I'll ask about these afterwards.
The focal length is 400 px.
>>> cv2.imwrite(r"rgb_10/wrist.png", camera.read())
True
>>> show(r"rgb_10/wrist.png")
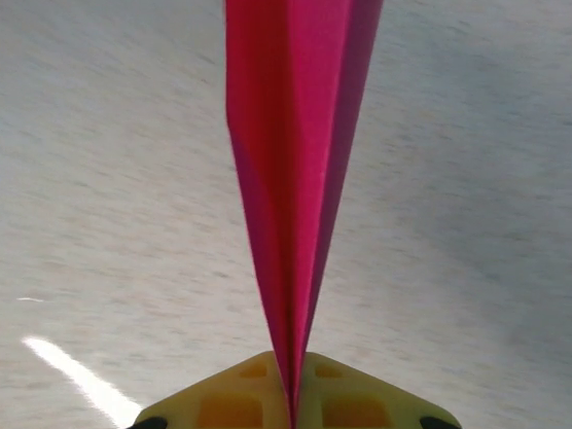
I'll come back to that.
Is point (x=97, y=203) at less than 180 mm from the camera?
nope
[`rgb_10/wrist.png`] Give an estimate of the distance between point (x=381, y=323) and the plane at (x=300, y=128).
roughly 205 mm
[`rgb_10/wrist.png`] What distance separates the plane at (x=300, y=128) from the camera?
roughly 86 mm
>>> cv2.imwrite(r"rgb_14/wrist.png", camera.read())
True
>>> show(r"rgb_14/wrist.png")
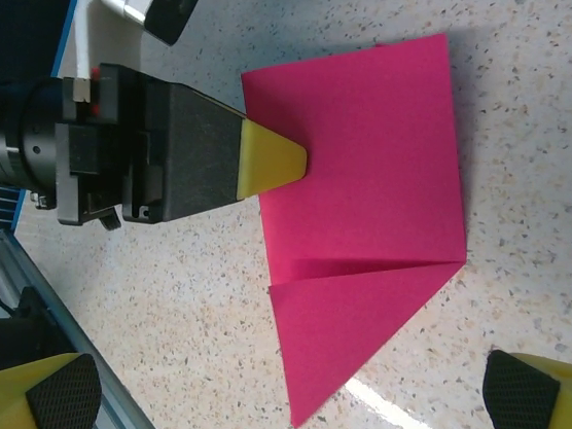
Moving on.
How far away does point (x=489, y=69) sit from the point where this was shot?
roughly 184 mm
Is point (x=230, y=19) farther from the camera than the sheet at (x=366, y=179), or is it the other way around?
point (x=230, y=19)
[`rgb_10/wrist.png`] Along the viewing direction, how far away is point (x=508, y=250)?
roughly 269 mm
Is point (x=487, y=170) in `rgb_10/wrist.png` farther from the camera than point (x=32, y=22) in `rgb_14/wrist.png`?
nope
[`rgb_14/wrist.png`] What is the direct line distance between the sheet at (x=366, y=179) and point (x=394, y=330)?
roughly 73 mm
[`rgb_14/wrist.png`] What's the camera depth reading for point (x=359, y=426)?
roughly 195 mm
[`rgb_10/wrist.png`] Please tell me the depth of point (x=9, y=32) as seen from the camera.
roughly 316 mm
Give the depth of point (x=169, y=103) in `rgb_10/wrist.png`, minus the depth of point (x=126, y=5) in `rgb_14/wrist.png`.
125 mm
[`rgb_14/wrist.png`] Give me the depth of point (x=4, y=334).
roughly 427 mm
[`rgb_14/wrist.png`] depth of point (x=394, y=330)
roughly 190 mm
